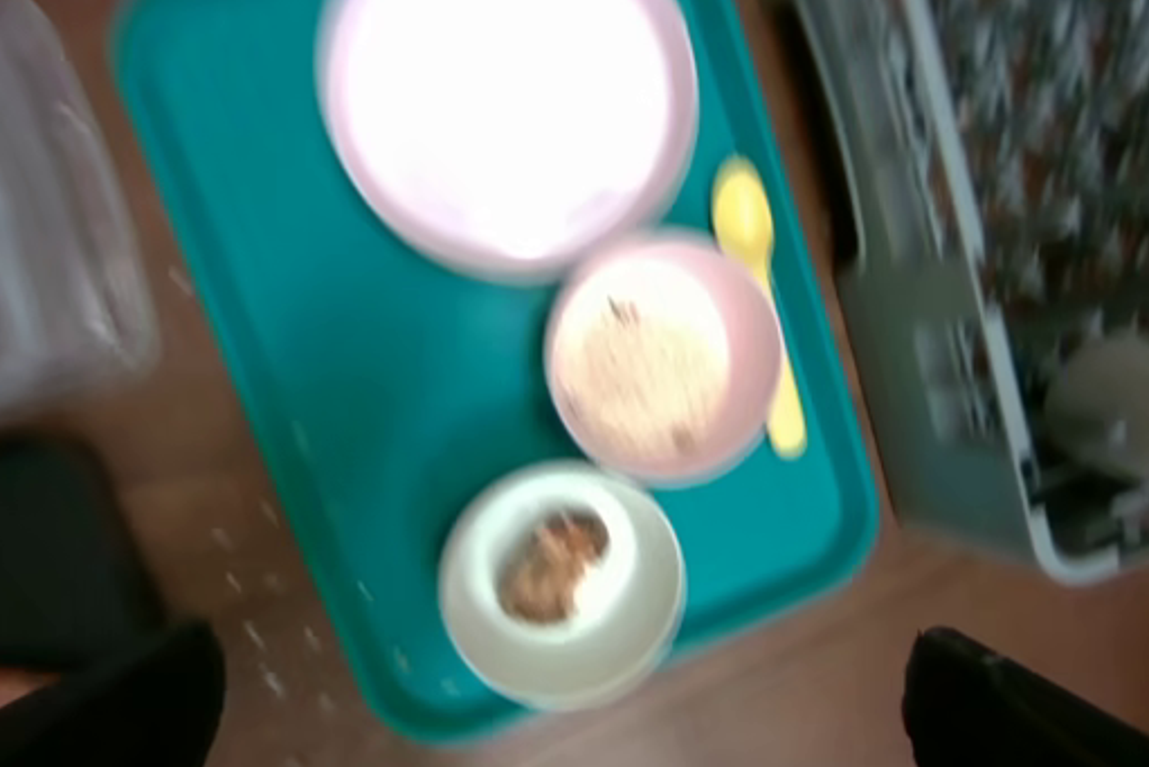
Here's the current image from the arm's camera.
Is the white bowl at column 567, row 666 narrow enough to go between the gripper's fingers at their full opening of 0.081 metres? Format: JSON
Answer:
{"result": false}
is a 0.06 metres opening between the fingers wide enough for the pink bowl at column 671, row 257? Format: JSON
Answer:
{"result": false}
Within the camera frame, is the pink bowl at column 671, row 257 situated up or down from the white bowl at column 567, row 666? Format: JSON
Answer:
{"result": "up"}
